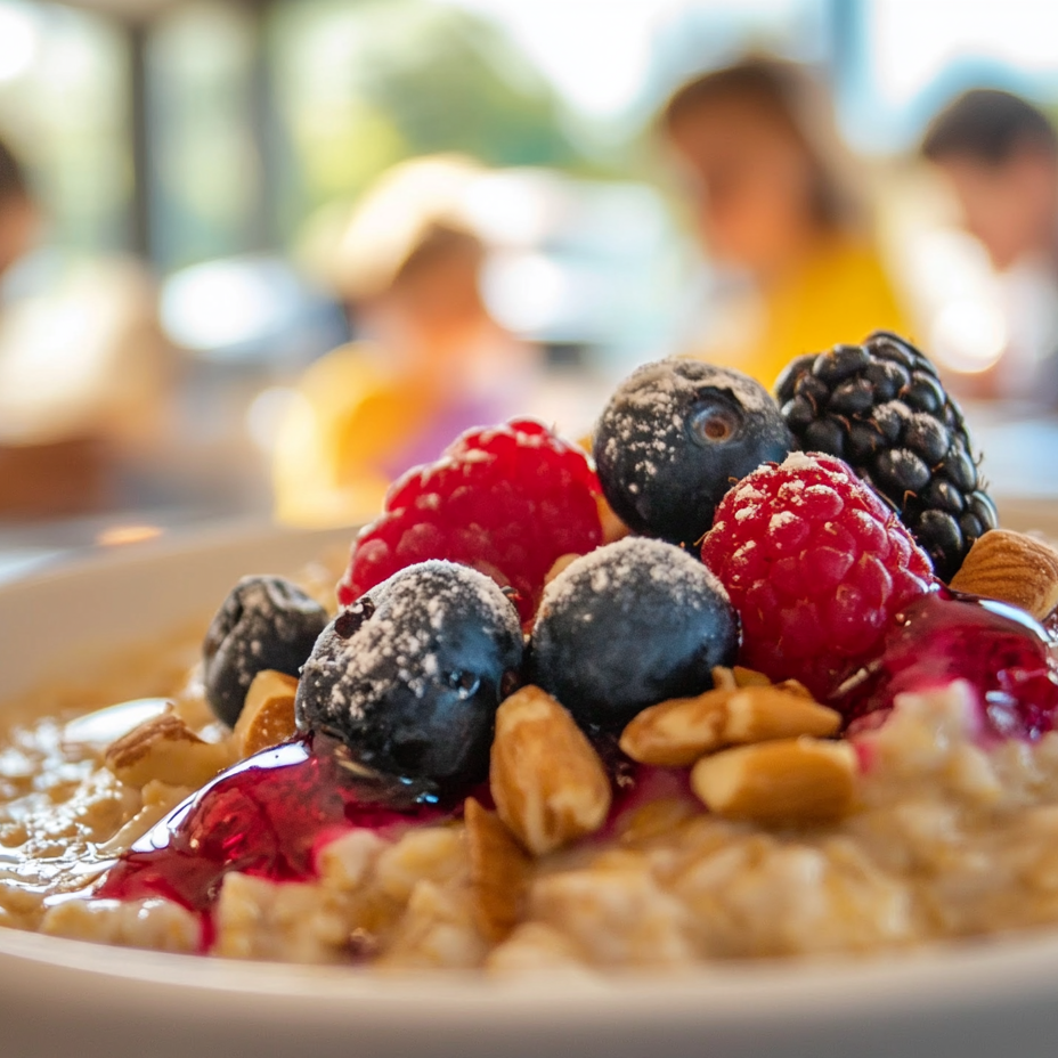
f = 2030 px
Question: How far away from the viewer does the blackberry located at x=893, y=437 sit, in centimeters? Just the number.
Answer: 16.9

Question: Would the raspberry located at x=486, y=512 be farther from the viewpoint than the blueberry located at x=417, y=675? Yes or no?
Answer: Yes.

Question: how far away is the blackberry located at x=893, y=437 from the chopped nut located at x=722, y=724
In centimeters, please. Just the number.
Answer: 4.4

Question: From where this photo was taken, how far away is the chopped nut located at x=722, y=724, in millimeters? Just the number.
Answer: 135

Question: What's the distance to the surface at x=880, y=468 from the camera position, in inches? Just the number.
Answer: 6.6

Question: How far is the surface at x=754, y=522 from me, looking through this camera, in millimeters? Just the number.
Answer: 152

